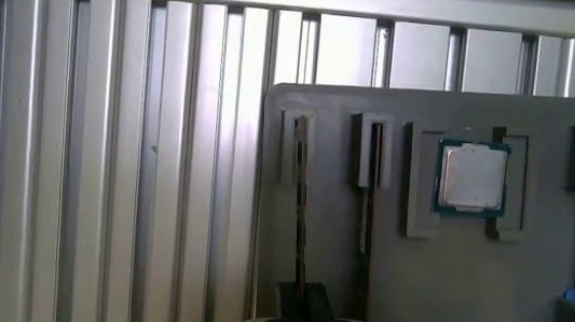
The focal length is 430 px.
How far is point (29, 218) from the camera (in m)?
0.22
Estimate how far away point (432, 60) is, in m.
0.22
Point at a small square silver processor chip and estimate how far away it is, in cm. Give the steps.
Location: (471, 168)
Endpoints: (469, 211), (475, 143)
Size in pixels = √((475 - 469)² + (211 - 143)²) = 68 px
Physical size ≈ 3.3 cm
Depth = focal length · physical size / size in pixels = 430 · 3.3 / 68 = 20.9 cm
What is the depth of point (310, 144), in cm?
21.8
